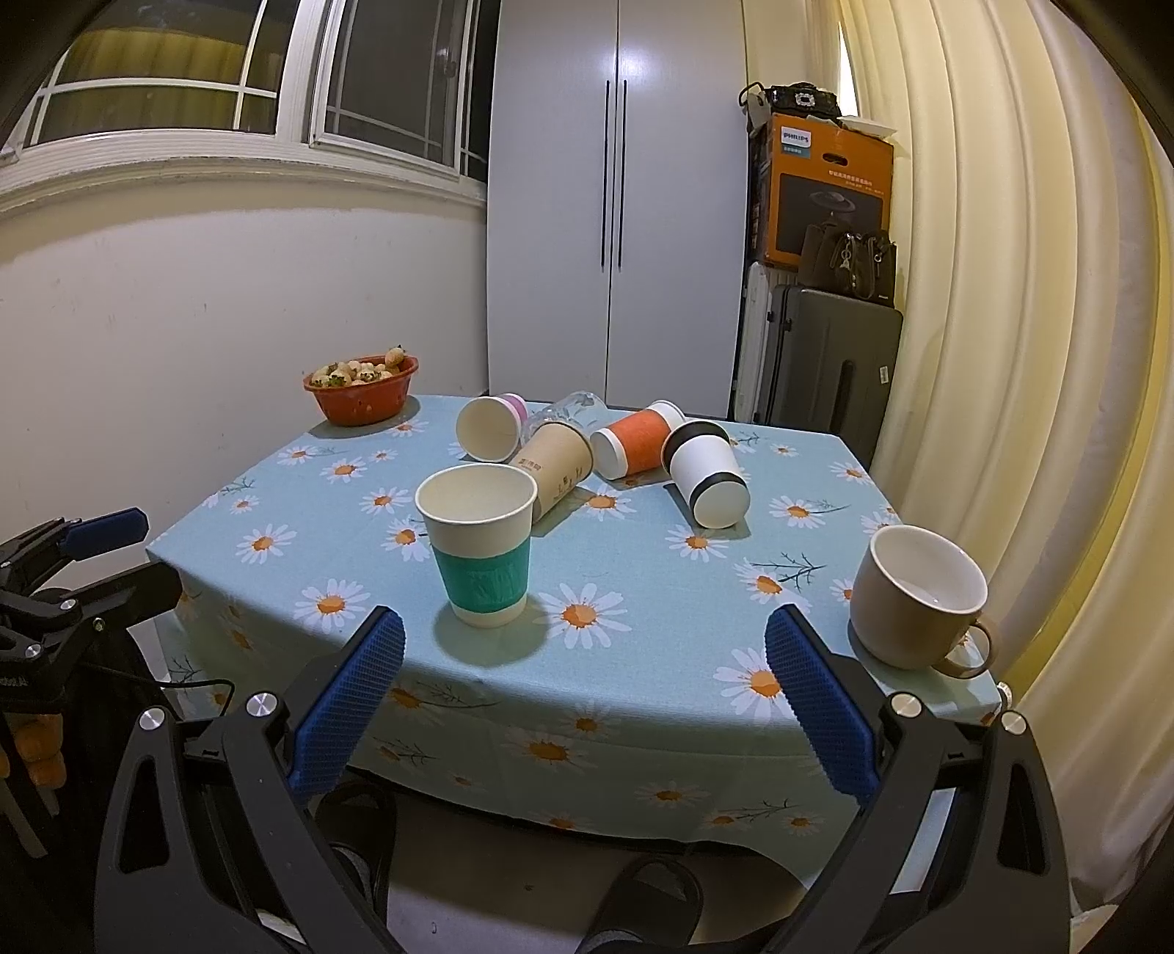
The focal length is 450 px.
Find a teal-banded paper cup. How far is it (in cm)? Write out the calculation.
Location: (475, 508)
Edge pixels: (462, 620), (479, 463)
Apparent span = sqrt((479 - 462)^2 + (620 - 463)^2) = 158 px
Actual span ≈ 10.5 cm
Depth = focal length * actual span / apparent span = 450 * 10.5 / 158 = 29.9 cm
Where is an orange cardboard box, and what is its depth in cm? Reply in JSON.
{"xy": [817, 170], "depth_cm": 100.6}
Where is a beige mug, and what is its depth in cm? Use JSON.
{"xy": [907, 617], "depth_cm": 21.3}
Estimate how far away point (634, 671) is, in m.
0.26
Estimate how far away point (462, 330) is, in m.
1.63
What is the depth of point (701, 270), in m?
1.51
